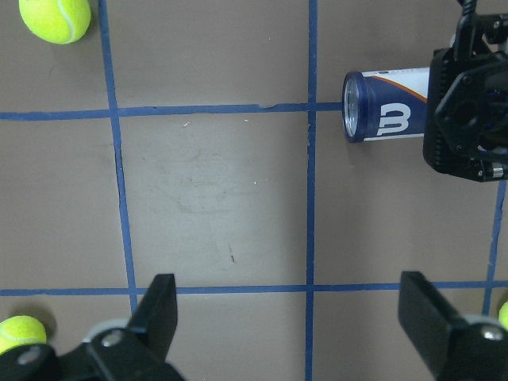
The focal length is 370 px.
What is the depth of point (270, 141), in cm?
45.4
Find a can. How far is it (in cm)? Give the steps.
Pixel: (385, 102)
Edges: (384, 70), (388, 138)
Size in the image = sqrt((388 - 384)**2 + (138 - 70)**2) = 68 px
True size ~ 7.0 cm
Depth = focal length * true size / size in the image = 370 * 7.0 / 68 = 38.1 cm
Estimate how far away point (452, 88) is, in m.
0.241
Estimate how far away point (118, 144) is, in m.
0.456
